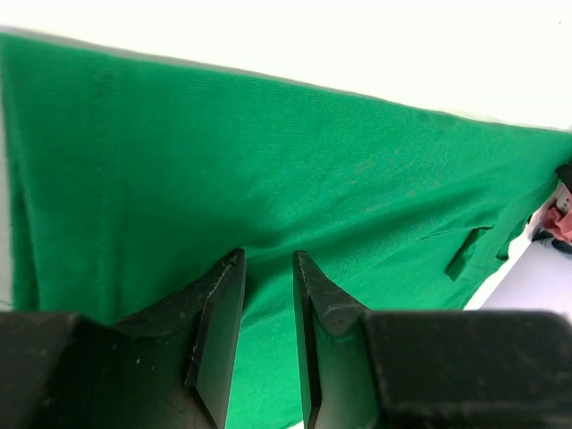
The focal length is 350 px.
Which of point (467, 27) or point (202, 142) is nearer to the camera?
point (202, 142)

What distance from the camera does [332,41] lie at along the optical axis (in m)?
0.120

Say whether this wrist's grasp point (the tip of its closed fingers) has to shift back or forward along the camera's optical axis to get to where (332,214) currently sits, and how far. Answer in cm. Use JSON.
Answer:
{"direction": "forward", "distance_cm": 2.6}

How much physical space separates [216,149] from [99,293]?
65 millimetres

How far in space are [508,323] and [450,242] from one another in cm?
32.7

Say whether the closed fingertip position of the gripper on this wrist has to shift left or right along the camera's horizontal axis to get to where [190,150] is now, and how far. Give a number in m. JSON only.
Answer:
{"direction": "left", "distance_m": 0.023}

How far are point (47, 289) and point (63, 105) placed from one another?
0.061 meters

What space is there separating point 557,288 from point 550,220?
228 millimetres

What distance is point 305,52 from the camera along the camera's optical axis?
0.116 meters

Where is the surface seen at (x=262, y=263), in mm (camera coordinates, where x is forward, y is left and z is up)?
(166, 8, -21)

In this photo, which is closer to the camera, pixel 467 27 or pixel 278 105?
pixel 278 105

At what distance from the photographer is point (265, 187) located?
0.139m

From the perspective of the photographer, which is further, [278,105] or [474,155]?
[474,155]

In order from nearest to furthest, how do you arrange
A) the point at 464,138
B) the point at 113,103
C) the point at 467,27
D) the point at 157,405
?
the point at 157,405 < the point at 113,103 < the point at 467,27 < the point at 464,138

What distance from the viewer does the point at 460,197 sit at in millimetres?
272

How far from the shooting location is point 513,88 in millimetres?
232

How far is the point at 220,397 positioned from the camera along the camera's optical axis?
0.106m

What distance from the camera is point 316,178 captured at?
0.507ft

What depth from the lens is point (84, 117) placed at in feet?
0.287

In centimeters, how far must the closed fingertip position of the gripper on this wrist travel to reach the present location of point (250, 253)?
1.0

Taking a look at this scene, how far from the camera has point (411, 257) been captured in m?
0.291

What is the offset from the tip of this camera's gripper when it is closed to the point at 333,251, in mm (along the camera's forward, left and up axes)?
(47, -36, -2)

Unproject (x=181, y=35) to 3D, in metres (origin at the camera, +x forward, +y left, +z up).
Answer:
(0.090, 0.025, 0.047)

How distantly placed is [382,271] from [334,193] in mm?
130

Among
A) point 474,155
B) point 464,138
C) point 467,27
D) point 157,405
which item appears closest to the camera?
point 157,405

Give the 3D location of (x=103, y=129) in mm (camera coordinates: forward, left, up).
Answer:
(92, 46, 23)

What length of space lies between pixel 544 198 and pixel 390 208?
0.395 m
